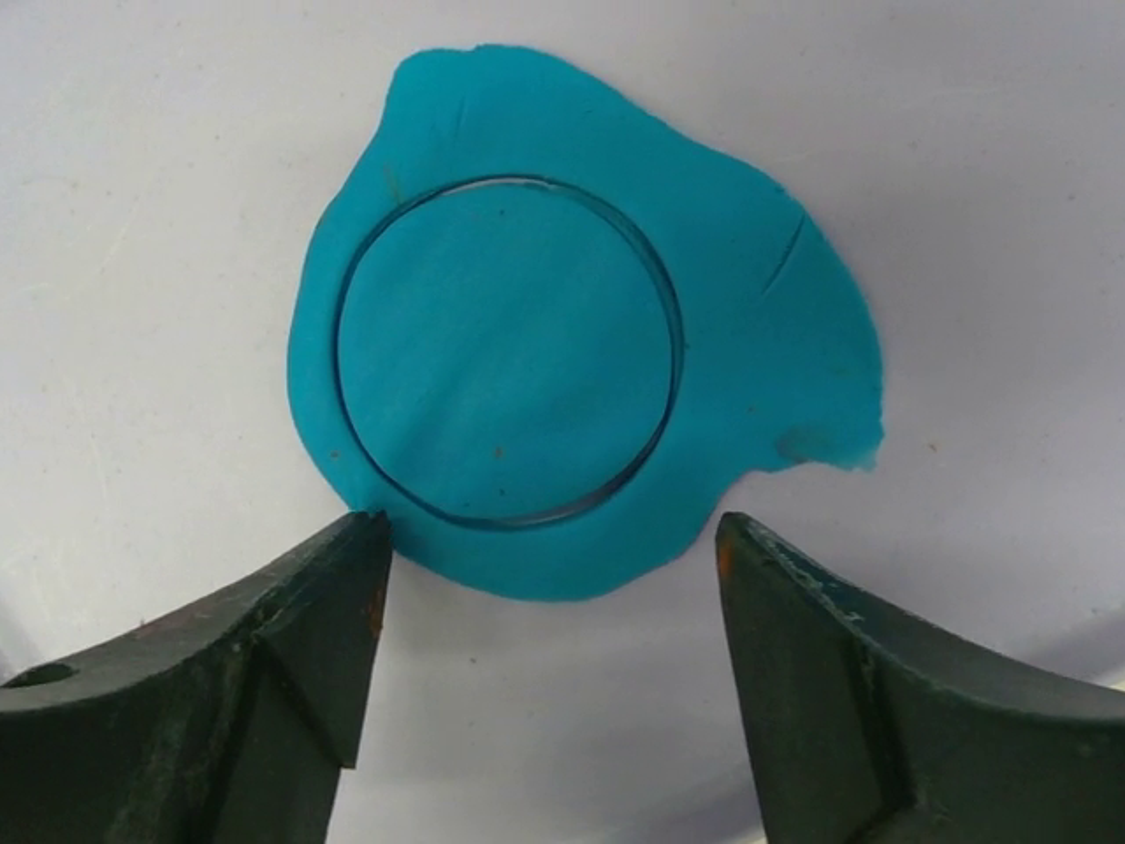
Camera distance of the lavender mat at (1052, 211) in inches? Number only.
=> 5.5
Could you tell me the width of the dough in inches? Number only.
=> 4.0
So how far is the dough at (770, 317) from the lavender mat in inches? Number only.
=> 2.2
